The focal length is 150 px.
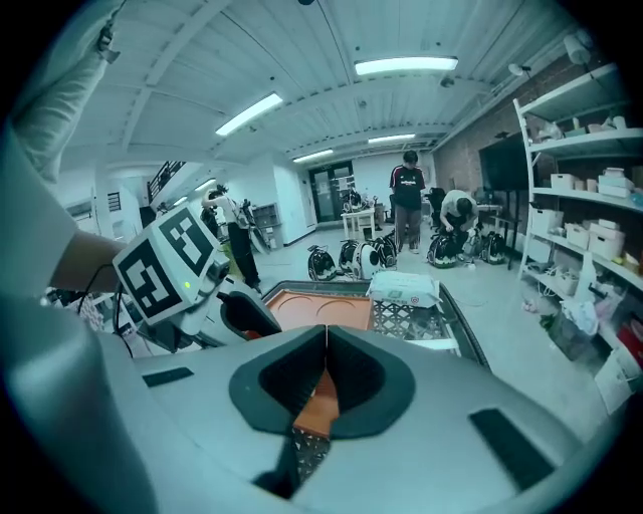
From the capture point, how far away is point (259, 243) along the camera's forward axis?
6.770 ft

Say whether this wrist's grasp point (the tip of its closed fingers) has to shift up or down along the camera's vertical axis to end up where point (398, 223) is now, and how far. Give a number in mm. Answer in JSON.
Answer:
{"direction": "up", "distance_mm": 541}

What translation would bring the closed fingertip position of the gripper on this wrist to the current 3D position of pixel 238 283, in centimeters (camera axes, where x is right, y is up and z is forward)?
(-10.9, 1.1, 7.7)

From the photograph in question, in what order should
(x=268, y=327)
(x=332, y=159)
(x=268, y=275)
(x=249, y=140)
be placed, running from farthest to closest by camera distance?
1. (x=332, y=159)
2. (x=249, y=140)
3. (x=268, y=275)
4. (x=268, y=327)

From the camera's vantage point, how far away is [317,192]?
5388 millimetres

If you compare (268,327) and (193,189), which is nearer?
(268,327)

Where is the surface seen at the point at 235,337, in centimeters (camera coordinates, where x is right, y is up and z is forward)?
(-9.2, -8.7, 12.8)

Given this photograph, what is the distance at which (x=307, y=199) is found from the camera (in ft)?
17.63

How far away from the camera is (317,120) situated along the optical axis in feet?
9.20

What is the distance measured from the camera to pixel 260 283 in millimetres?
2292

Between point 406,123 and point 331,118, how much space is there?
80.65 inches

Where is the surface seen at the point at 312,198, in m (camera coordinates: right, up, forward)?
(-0.491, 1.999, 5.454)

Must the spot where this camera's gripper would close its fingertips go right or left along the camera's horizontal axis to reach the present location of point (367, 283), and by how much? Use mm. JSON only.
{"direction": "right", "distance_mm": 152}

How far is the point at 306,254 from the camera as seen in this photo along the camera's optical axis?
11.020 ft

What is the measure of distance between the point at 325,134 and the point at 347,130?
603 millimetres

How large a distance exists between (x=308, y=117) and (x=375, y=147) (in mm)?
2511

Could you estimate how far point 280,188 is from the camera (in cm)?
425.7

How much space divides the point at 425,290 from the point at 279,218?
14.442ft

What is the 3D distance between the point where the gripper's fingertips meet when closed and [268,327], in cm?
11.7

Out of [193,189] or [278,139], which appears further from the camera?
[193,189]

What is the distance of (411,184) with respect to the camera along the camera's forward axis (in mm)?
2058

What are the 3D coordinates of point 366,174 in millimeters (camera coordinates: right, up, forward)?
(1384, 2694, 4834)

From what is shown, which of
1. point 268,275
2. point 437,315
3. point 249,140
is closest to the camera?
point 437,315

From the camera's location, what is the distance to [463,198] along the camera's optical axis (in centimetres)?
149.0

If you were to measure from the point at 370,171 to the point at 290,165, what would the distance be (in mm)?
2707

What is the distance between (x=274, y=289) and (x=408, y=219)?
2479 mm

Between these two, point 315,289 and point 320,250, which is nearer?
point 315,289
